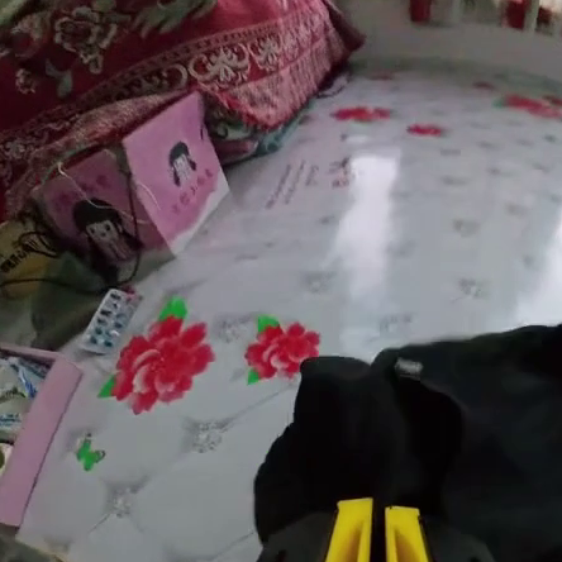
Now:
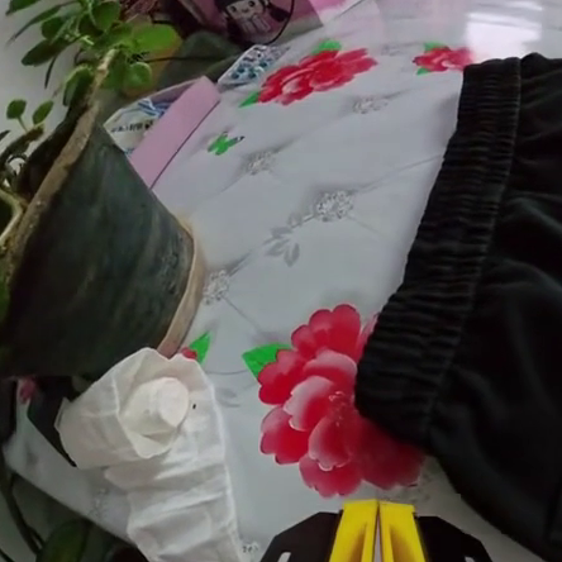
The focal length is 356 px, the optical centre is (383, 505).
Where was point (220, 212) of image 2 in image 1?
[99, 554]
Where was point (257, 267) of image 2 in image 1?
out of view
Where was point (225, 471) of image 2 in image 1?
out of view
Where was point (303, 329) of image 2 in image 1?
out of view
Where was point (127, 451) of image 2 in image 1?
out of view
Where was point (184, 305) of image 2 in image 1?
out of view
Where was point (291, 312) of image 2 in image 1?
out of view
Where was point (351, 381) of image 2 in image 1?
out of view
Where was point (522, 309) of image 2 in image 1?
out of view
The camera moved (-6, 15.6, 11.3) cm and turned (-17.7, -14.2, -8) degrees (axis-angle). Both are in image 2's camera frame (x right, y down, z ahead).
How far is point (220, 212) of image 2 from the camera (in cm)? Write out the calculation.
Match in image 1: (99, 554)
Lens distortion: too large to triangulate
Depth by eye ≈ 20.9 cm
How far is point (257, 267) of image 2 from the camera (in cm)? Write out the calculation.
Match in image 1: out of view, so can't triangulate
Depth by eye ≈ 20.4 cm
